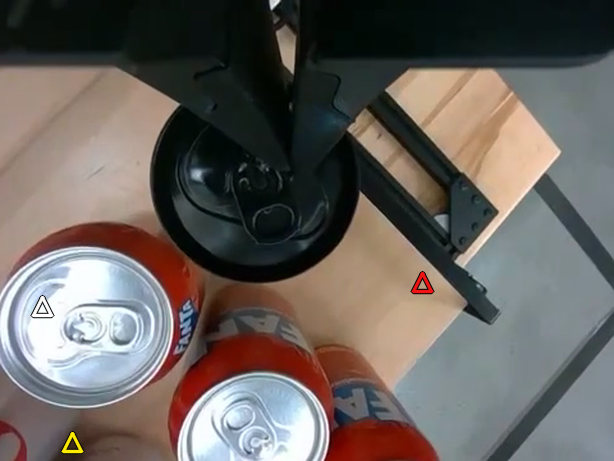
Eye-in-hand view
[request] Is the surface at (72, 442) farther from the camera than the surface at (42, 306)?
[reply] Yes.
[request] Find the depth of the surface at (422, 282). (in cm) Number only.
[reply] 28.5
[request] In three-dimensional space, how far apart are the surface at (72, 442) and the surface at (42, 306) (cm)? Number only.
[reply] 17.2
